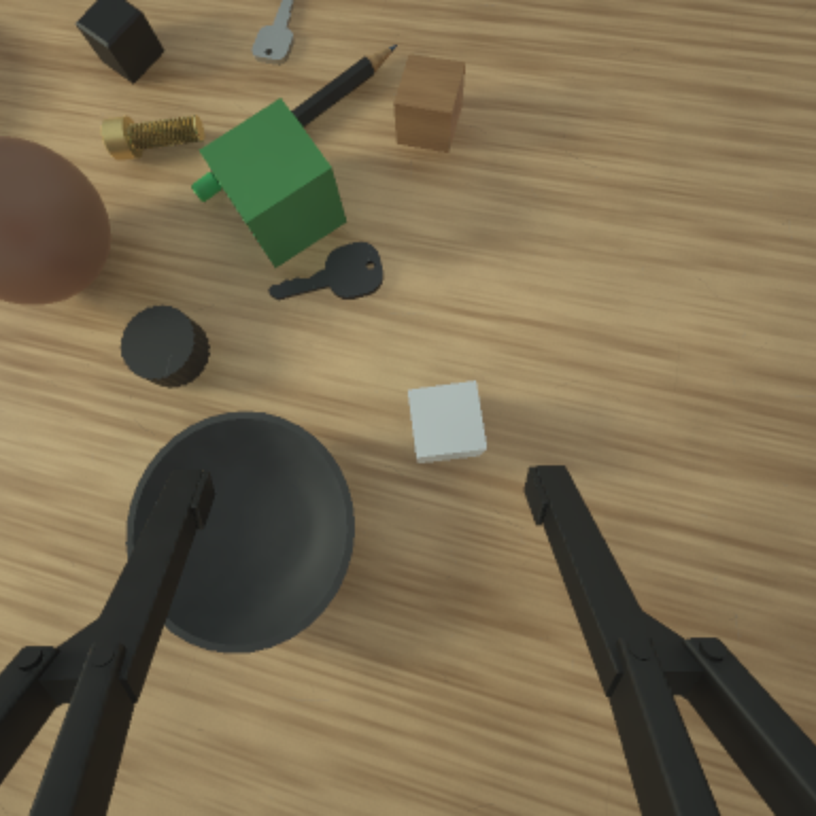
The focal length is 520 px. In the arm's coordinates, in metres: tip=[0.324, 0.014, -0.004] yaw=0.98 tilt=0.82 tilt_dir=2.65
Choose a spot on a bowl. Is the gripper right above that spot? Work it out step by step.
Bowl: pixel (253, 532)
Where the gripper would land, going straight down: (385, 487)
Error right in the image ~ -0.055 m
Error up in the image ~ -0.018 m
Image right, in the arm's axes = (cos(yaw), sin(yaw)) = (cos(0.98), sin(0.98)) = (0.557, 0.830)
Image up, in the arm's axes = (-sin(yaw), cos(yaw)) = (-0.830, 0.557)
Move = error right * image right + error up * image up = -0.055 * (0.557, 0.830) + (-0.018) * (-0.830, 0.557) = (-0.016, -0.056) m
Target = tip + move = (0.324, 0.014) + (-0.016, -0.056) = (0.308, -0.042) m
Distance to move = sqrt((-0.016)**2 + (-0.056)**2) = 0.058 m
Lined up (within 0.02 m)? 0.058 >= 0.02, so no
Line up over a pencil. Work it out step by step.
Pencil: pixel (313, 107)
Where the gripper would land, going straight down: (385, 487)
Error right in the image ~ -0.031 m
Error up in the image ~ 0.181 m
Image right, in the arm's axes = (cos(yaw), sin(yaw)) = (cos(0.98), sin(0.98)) = (0.557, 0.830)
Image up, in the arm's axes = (-sin(yaw), cos(yaw)) = (-0.830, 0.557)
Move = error right * image right + error up * image up = -0.031 * (0.557, 0.830) + 0.181 * (-0.830, 0.557) = (-0.167, 0.075) m
Target = tip + move = (0.324, 0.014) + (-0.167, 0.075) = (0.157, 0.089) m
Distance to move = sqrt((-0.167)**2 + 0.075**2) = 0.183 m
Lined up to begin with (within 0.02 m)? 0.183 >= 0.02, so no
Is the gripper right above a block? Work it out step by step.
Block: pixel (447, 421)
Where the gripper would land, going straight down: (385, 487)
Error right in the image ~ 0.026 m
Error up in the image ~ 0.024 m
Image right, in the arm's axes = (cos(yaw), sin(yaw)) = (cos(0.98), sin(0.98)) = (0.557, 0.830)
Image up, in the arm's axes = (-sin(yaw), cos(yaw)) = (-0.830, 0.557)
Move = error right * image right + error up * image up = 0.026 * (0.557, 0.830) + 0.024 * (-0.830, 0.557) = (-0.005, 0.035) m
Target = tip + move = (0.324, 0.014) + (-0.005, 0.035) = (0.319, 0.049) m
Distance to move = sqrt((-0.005)**2 + 0.035**2) = 0.035 m
Lined up (within 0.02 m)? 0.035 >= 0.02, so no
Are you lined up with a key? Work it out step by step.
Key: pixel (338, 275)
Where the gripper would land, going straight down: (385, 487)
Error right in the image ~ -0.019 m
Error up in the image ~ 0.097 m
Image right, in the arm's axes = (cos(yaw), sin(yaw)) = (cos(0.98), sin(0.98)) = (0.557, 0.830)
Image up, in the arm's axes = (-sin(yaw), cos(yaw)) = (-0.830, 0.557)
Move = error right * image right + error up * image up = -0.019 * (0.557, 0.830) + 0.097 * (-0.830, 0.557) = (-0.091, 0.038) m
Target = tip + move = (0.324, 0.014) + (-0.091, 0.038) = (0.233, 0.052) m
Distance to move = sqrt((-0.091)**2 + 0.038**2) = 0.099 m
Lined up (within 0.02 m)? 0.099 >= 0.02, so no
